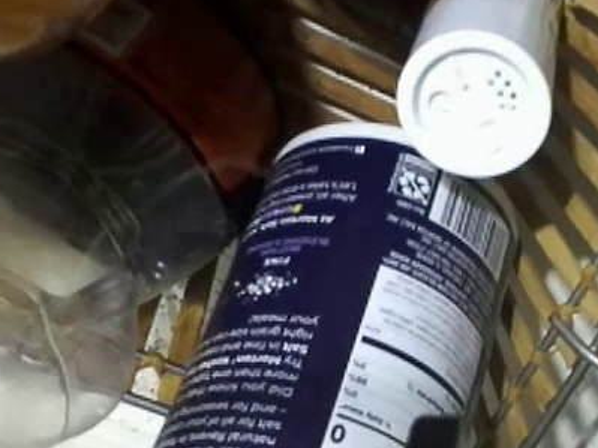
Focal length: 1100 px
> Which is at a greater distance from the camera, the spot at [38, 35] or the spot at [167, 225]?
spot at [167, 225]
> Camera-to-spot at [149, 188] range? Report lengths in cm. Number only.
31.4
> Calculate the distance from the spot at [213, 134] to the spot at [149, 188]. Report lengths in cm. Number only.
3.9
> How far is it from the spot at [68, 92] over to the spot at [167, 225]? Report lengths in cm. Number only.
4.4
